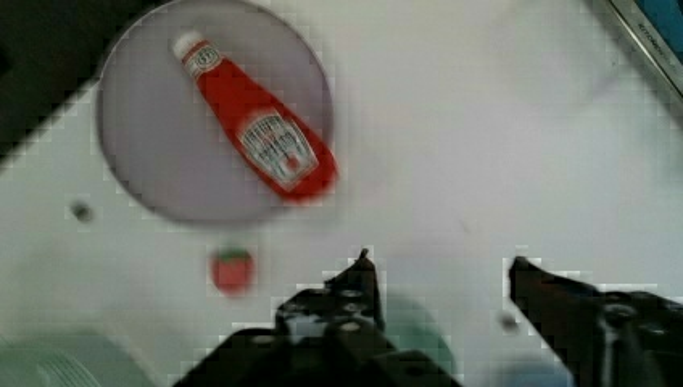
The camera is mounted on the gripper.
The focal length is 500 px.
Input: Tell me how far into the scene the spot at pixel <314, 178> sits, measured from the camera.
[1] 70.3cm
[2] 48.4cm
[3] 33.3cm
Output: [2]
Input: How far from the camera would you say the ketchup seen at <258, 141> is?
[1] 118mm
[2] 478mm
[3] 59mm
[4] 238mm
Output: [2]
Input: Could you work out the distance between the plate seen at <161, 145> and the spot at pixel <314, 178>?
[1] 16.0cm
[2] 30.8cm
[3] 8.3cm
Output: [1]
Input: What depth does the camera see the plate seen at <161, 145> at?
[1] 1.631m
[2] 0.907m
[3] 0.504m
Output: [3]
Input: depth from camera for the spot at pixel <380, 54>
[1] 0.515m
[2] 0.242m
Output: [1]
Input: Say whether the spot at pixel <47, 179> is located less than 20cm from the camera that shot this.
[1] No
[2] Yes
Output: [1]
